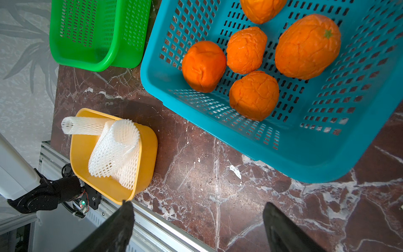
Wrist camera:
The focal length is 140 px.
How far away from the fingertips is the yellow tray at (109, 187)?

About 317 millimetres.

